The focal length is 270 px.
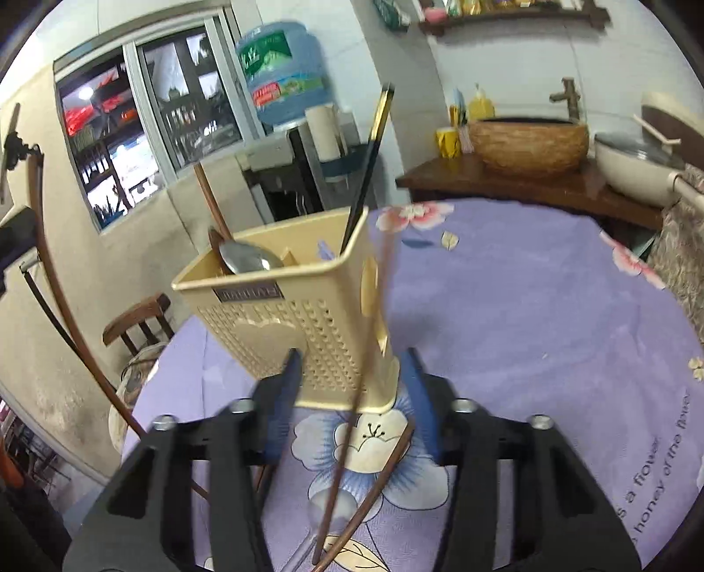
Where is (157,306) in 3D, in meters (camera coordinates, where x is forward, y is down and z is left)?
(0.538, 0.055, 0.476)

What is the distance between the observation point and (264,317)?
164 mm

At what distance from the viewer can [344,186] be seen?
0.826 meters

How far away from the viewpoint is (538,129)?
43.7 centimetres

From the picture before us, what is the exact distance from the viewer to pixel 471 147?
843mm

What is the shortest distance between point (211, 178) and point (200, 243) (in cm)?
25.1

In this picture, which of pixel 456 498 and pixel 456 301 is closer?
pixel 456 498

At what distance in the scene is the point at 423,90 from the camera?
0.803 meters

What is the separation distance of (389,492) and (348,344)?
4.72 inches

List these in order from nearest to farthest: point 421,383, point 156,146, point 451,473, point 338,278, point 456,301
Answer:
1. point 421,383
2. point 338,278
3. point 451,473
4. point 456,301
5. point 156,146

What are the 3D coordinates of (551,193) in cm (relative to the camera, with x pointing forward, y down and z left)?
(47.3, -20.7, -45.8)

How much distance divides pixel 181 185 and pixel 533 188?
109.4 centimetres

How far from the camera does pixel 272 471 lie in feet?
0.614

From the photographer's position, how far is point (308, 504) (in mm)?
158

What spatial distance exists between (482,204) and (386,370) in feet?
1.378

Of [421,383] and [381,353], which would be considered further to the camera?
[381,353]

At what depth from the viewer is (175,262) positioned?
851 millimetres

